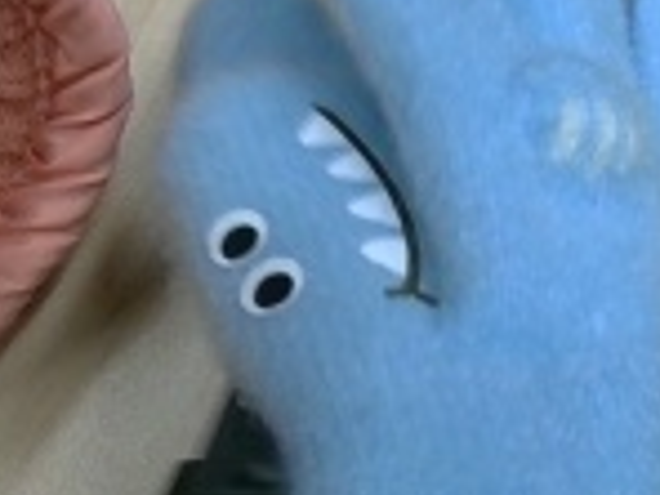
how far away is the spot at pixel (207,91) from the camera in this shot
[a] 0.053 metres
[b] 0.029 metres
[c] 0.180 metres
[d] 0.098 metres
[d]
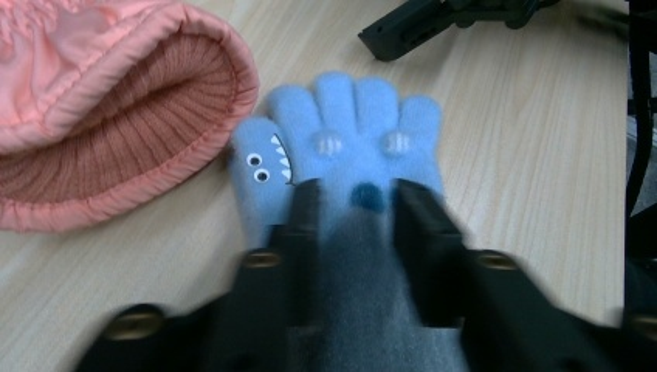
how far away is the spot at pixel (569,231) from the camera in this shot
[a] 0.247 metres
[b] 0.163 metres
[b]
